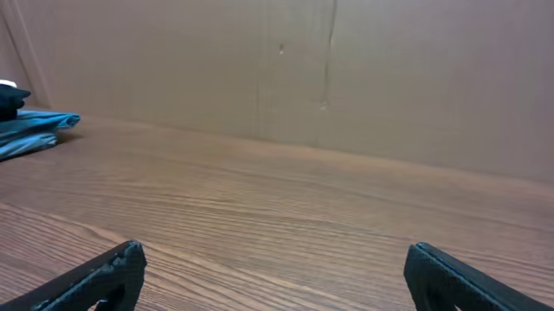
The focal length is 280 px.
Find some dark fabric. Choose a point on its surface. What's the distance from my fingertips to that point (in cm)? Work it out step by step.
Where the fingertips would meet: at (273, 257), depth ~ 9.5 cm
Dark fabric: at (14, 98), depth ~ 51.8 cm
Forward = object depth - fingertip depth = 51.8 - 9.5 = 42.3 cm
Right of the fingertips ~ -48.5 cm
Down from the fingertips ~ -13.8 cm
Distance = sqrt(forward**2 + right**2 + down**2) = sqrt(42.3**2 + (-48.5)**2 + (-13.8)**2) = 65.8 cm
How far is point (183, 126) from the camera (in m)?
0.735
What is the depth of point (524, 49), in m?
0.465
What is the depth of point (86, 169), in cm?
52.3
